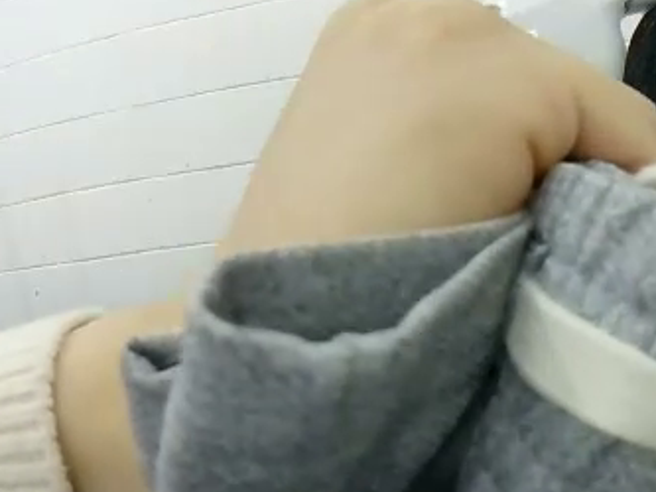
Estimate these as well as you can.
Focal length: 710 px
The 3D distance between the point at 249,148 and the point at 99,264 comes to 2 ft.
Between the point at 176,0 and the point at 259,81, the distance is 1 ft.
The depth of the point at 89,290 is 6 ft.
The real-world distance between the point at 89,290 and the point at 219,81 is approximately 2 ft.
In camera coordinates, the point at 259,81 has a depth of 6 ft.
